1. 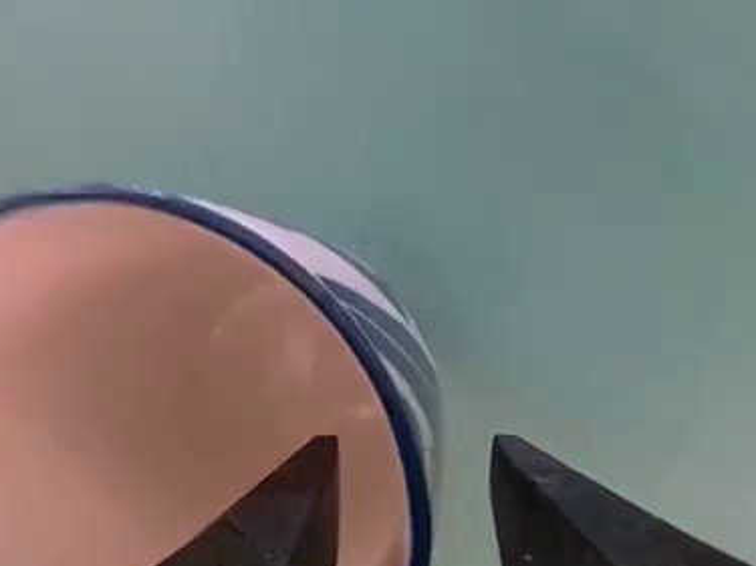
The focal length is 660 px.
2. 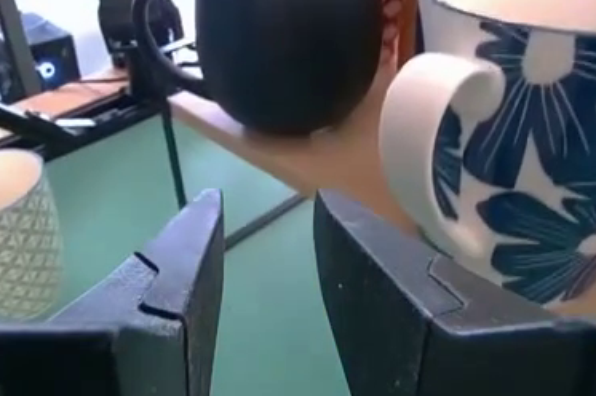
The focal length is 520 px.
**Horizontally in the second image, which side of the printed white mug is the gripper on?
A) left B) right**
B

